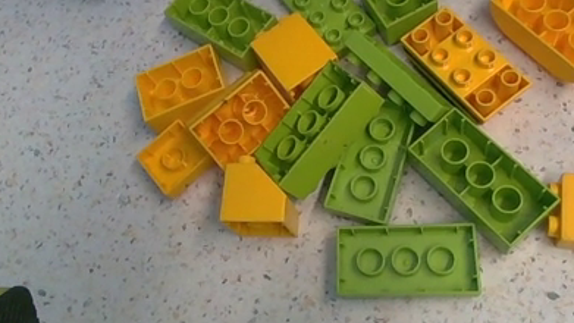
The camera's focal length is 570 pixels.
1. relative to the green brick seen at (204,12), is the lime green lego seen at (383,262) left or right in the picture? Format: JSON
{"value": "right"}
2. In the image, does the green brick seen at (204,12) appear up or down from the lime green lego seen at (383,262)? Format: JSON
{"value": "up"}
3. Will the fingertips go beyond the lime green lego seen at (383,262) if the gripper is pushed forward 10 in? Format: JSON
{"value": true}
